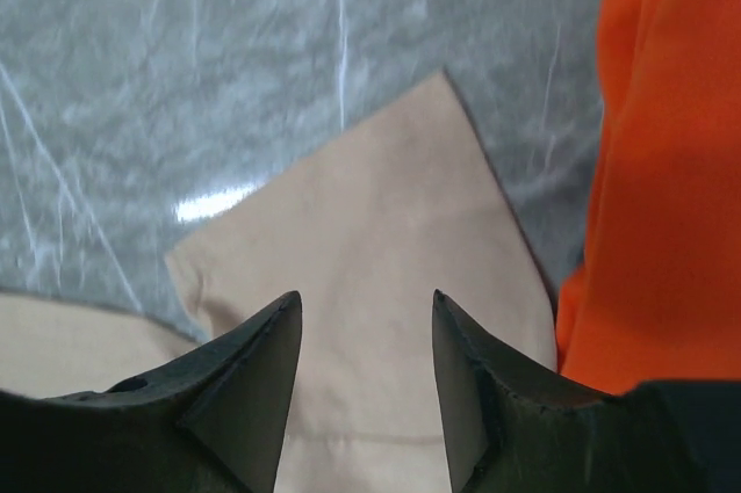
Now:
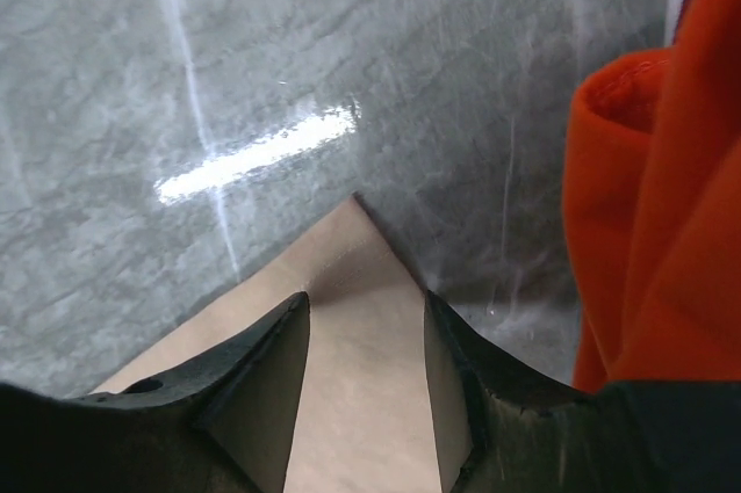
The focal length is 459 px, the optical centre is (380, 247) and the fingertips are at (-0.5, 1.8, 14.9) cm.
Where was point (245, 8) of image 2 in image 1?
out of view
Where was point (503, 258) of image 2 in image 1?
[542, 127]
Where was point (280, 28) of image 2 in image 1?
out of view
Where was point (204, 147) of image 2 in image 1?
[340, 31]
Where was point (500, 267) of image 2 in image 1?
[539, 134]
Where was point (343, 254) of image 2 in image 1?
[428, 116]
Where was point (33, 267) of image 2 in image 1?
[181, 118]
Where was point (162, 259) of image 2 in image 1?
[286, 116]
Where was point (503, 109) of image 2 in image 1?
[554, 16]
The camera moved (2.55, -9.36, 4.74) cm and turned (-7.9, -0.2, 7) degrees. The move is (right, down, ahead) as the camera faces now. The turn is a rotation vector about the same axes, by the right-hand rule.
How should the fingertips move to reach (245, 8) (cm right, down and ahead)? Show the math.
Match in image 1: out of view, so can't triangulate
Depth ~ 13.0 cm
Right of the camera = (x - centre x) * depth / focal length = (245 - 380) * 13.0 / 459 = -3.8 cm
Down from the camera = (y - centre y) * depth / focal length = (8 - 247) * 13.0 / 459 = -6.8 cm
From the fingertips = (right, down, depth) - fingertips = (-3.8, -6.8, 13.0) - (-0.5, 1.8, 14.9) = (-3.3, -8.6, -1.9) cm
Between the fingers? no
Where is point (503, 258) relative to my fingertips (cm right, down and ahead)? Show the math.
Match in image 1: (542, 127)
Lens distortion: small
With the camera's turn undone = (542, 127) rotated by (7.9, 0.2, -7) degrees = (531, 36)
Parallax in y = 36 - 258 = -222 px
Pixels from centre = 36 - 247 = -211 px
Depth = (focal length * move down - pixels from centre * move ahead) / parallax = (459 * (-9.36) - (-211) * 4.74) / (-222) = (-4296.24 - (-1000.14)) / (-222) = -3296.1 / (-222) = 14.8 cm
Right of the camera = (x - centre x) * depth / focal length = (503 - 380) * 14.8 / 459 = 4.0 cm
Down from the camera = (y - centre y) * depth / focal length = (258 - 247) * 14.8 / 459 = 0.4 cm
From the fingertips = (right, down, depth) - fingertips = (4.0, 0.4, 14.8) - (-0.5, 1.8, 14.9) = (4.5, -1.4, -0.1) cm
Between the fingers? maybe
